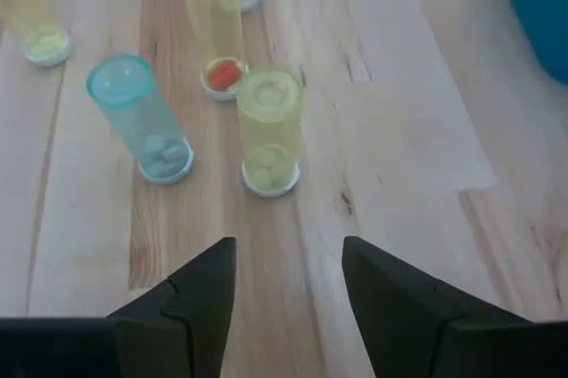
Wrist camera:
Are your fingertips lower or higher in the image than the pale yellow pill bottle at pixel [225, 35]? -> lower
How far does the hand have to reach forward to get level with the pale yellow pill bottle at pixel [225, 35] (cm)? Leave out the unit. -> 7.8
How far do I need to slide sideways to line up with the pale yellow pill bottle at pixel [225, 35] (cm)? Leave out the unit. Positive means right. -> -2.6
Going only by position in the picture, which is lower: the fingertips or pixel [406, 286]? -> pixel [406, 286]
